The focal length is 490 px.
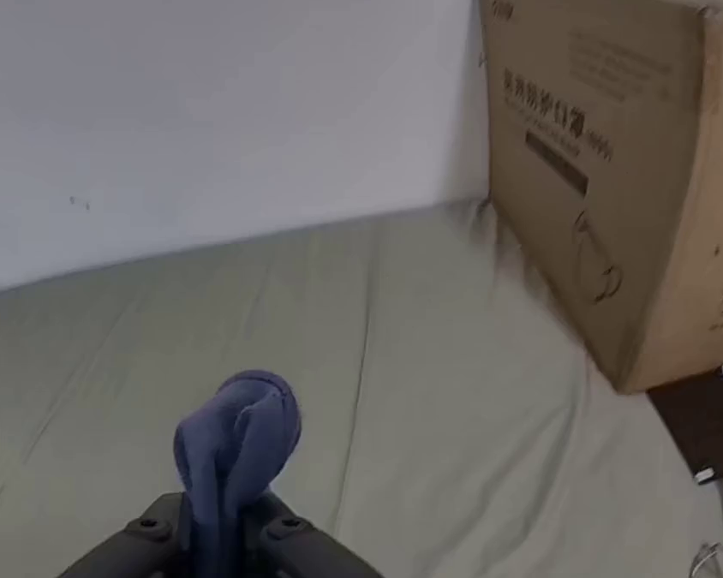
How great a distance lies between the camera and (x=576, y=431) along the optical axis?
609 millimetres

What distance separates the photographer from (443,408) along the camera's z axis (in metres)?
0.657

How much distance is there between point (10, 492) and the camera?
537mm

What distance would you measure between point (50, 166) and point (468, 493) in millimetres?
1021

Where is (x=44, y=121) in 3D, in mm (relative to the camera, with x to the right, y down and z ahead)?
(-649, -372, 835)

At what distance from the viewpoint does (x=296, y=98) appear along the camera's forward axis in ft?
3.057

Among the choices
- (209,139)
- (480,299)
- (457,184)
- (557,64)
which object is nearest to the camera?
(557,64)

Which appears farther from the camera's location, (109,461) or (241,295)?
(241,295)

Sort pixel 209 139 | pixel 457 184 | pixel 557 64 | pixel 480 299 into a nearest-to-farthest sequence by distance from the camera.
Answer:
1. pixel 557 64
2. pixel 480 299
3. pixel 209 139
4. pixel 457 184

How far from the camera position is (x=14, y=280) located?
104.0 centimetres

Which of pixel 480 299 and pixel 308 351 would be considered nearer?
pixel 308 351

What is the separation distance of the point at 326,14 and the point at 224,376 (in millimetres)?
690

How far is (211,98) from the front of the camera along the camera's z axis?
0.895 meters

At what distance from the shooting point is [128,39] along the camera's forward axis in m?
0.788

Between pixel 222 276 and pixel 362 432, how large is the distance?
485 mm

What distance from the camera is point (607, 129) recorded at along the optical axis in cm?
59.9

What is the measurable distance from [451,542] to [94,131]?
3.209 ft

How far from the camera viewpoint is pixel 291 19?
0.837m

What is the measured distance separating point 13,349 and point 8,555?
1.657ft

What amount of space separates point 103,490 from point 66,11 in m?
0.875

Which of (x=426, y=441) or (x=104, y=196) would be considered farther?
(x=104, y=196)

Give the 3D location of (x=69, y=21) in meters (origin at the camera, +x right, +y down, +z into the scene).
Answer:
(-0.529, -0.539, 0.734)

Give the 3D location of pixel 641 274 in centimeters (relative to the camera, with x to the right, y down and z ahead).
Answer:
(36.8, -2.0, 58.3)
